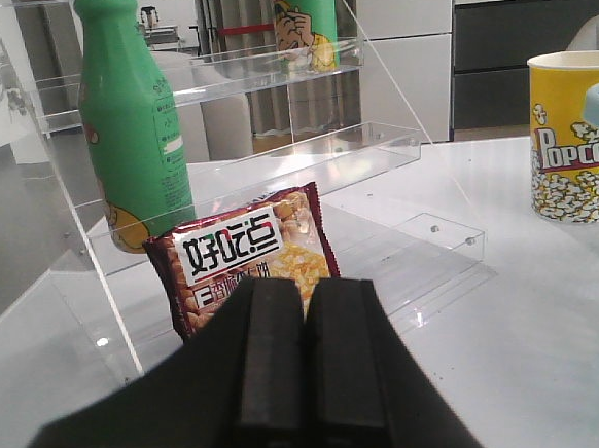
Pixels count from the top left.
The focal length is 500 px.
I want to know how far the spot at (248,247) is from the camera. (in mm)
371 mm
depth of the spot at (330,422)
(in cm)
7.2 cm
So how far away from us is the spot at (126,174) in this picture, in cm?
35.7 cm
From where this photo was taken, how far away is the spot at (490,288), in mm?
472 mm
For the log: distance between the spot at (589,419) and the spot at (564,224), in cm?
30.0 cm
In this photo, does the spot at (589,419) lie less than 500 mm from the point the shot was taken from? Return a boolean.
True
